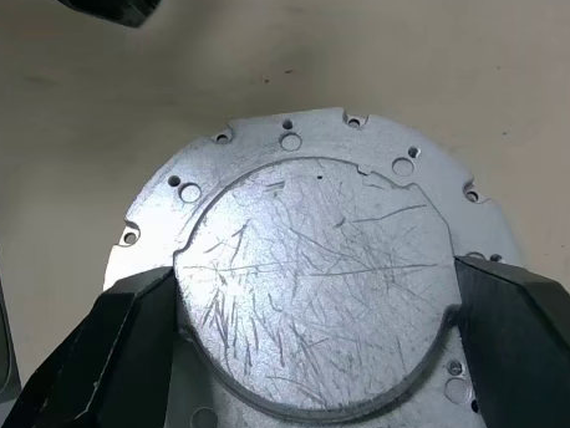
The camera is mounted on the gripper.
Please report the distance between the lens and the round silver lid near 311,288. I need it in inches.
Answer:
3.8 in.
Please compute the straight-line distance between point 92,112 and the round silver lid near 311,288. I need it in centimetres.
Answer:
10.1 cm.
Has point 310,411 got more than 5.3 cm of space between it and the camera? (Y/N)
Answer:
Y.
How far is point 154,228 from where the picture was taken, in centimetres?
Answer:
10.3 cm.
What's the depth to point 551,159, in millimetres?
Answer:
156 mm.
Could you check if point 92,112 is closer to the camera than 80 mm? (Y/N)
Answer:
N.
